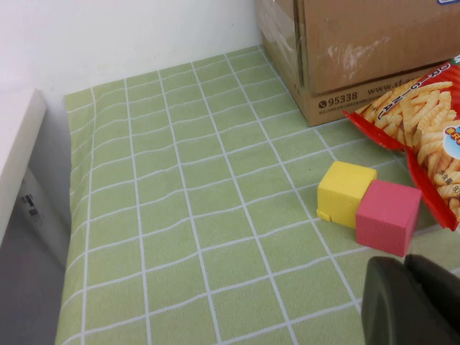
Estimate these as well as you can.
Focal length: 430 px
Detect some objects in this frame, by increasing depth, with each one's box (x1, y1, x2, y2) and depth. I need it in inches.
pink cube: [356, 180, 421, 257], 12.0 in
yellow cube: [317, 161, 377, 229], 13.0 in
red snack bag: [346, 55, 460, 231], 13.6 in
cardboard box: [256, 0, 460, 125], 15.7 in

